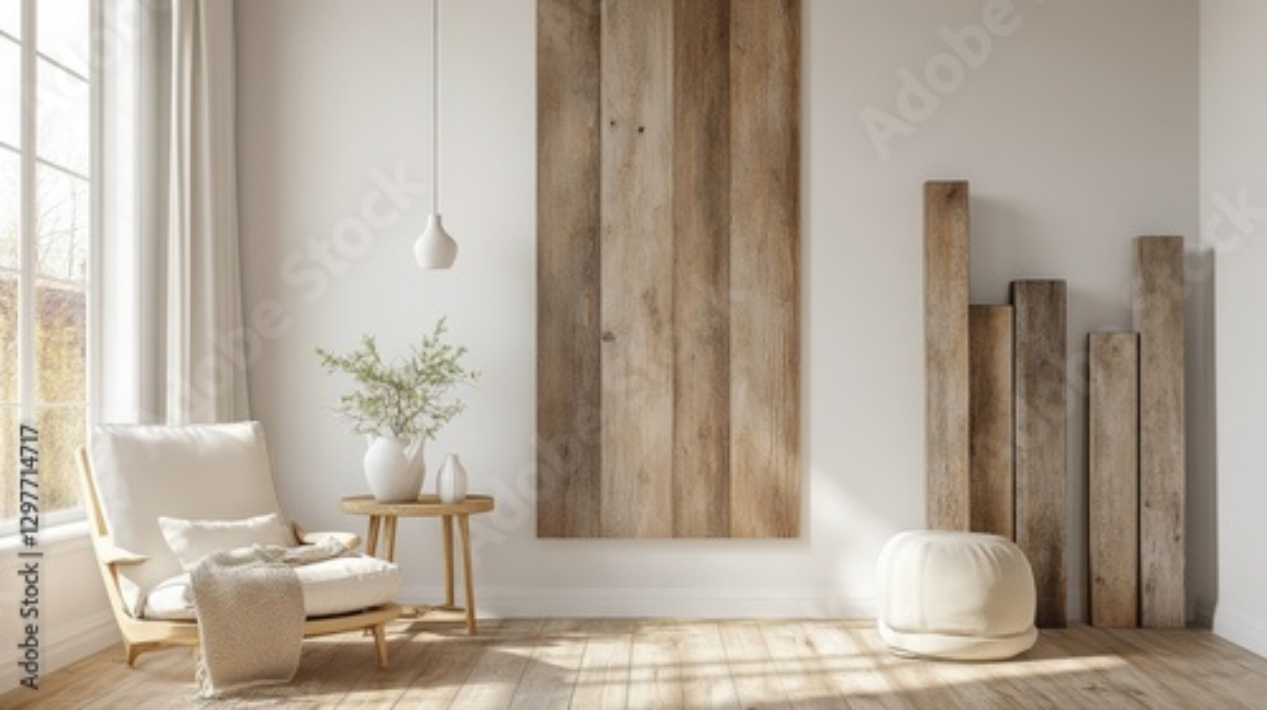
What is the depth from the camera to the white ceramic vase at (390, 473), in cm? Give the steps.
Opposite edges: (393, 436), (393, 503)
True span across the view ~ 25.6 cm
Span in pixels = 503 - 436 = 67 px
Focal length ~ 1330 px
Depth = focal length * true span / span in pixels = 1330 * 25.6 / 67 = 508.2 cm
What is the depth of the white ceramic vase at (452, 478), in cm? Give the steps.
Opposite edges: (452, 453), (452, 503)
True span across the view ~ 19.3 cm
Span in pixels = 503 - 453 = 50 px
Depth = focal length * true span / span in pixels = 1330 * 19.3 / 50 = 513.4 cm
